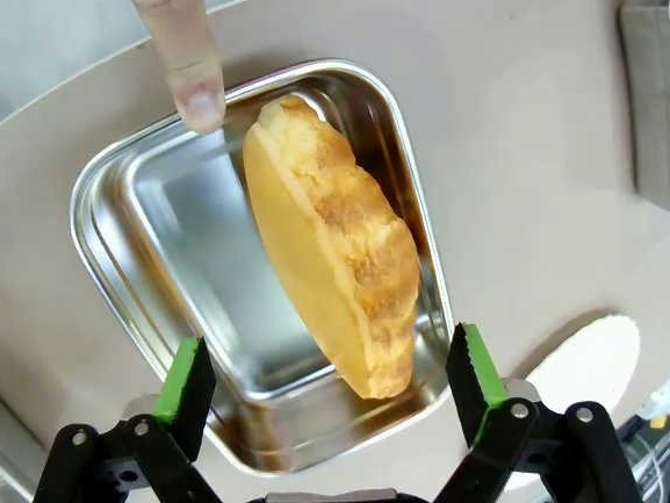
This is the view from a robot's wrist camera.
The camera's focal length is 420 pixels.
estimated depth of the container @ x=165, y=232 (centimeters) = 19.1
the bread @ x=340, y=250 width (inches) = 2.1
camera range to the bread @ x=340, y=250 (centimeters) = 14.7
